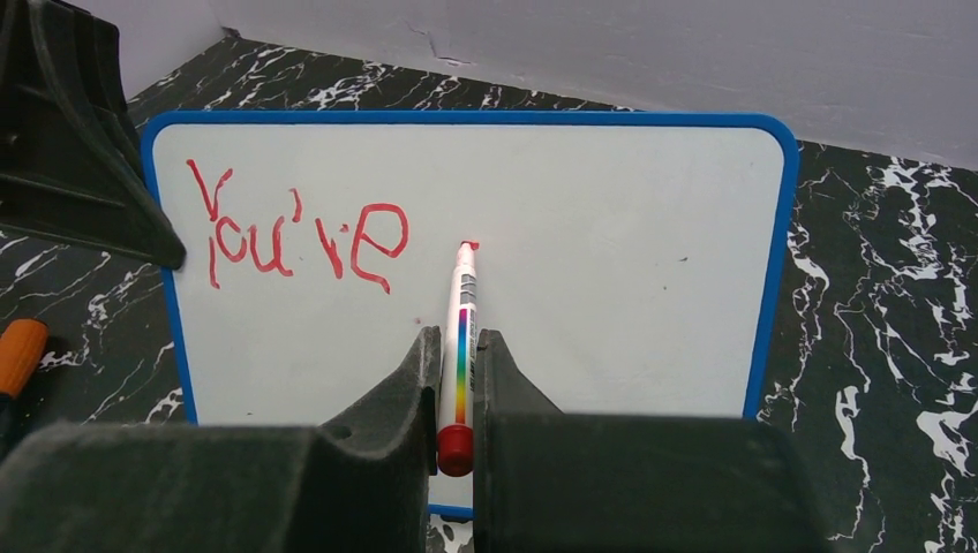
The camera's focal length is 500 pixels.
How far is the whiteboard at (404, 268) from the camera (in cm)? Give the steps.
True size ≈ 28.3 cm
Endpoints: (182, 268), (780, 268)
Apparent size = 780 - 182 = 598 px
Depth = focal length × true size / apparent size = 500 × 28.3 / 598 = 23.7 cm
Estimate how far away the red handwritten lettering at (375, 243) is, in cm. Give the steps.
True size ≈ 2.4 cm
Endpoints: (354, 237), (401, 252)
Apparent size = √((401 - 354)² + (252 - 237)²) = 49 px
Depth = focal length × true size / apparent size = 500 × 2.4 / 49 = 24.5 cm
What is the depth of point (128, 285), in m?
0.426
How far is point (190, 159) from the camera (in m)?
0.234
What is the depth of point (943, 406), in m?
0.314
